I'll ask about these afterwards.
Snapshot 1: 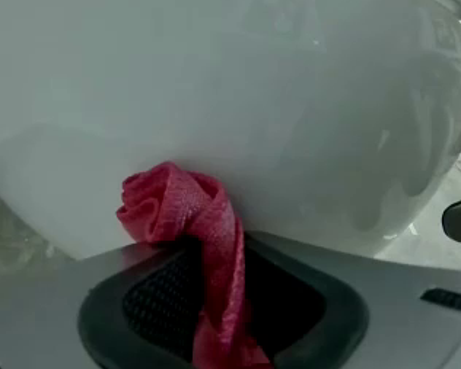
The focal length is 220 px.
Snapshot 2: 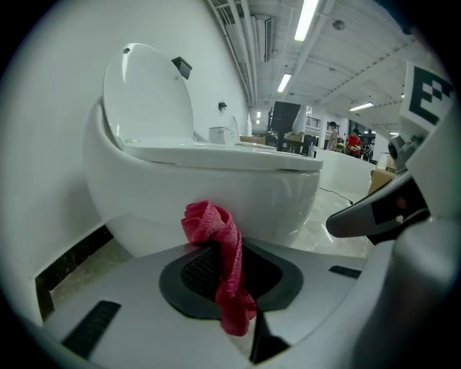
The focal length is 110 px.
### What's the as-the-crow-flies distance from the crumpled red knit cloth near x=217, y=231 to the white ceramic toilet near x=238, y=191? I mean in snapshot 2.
4.4 cm.

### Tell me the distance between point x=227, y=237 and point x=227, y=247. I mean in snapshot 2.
0.9 cm.

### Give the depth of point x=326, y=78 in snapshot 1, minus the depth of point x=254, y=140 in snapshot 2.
-200.7 cm.

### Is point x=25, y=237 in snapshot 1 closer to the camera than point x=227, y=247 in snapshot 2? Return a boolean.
False

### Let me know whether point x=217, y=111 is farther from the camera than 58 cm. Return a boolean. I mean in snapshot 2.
True

